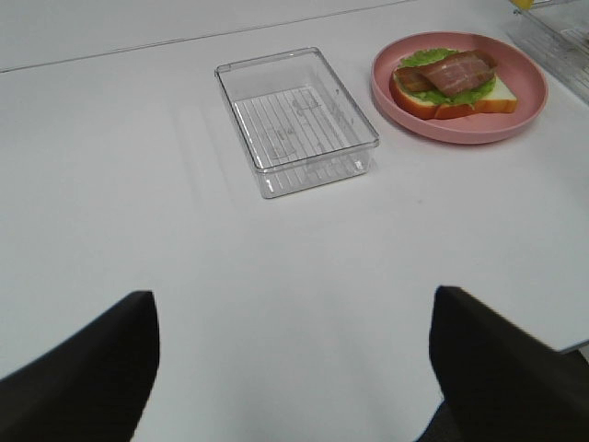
Prompt: the depth at pixel column 320, row 19 (cm)? Format: JSON
Response: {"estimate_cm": 72.1}

Prompt: Of pixel column 89, row 98 and pixel column 551, row 412, which is a longer way from the camera? Format: JSON
Response: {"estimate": "pixel column 89, row 98"}

Prompt: What's the camera depth reading for pixel column 563, row 165 (cm)? Format: JSON
Response: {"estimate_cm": 50.4}

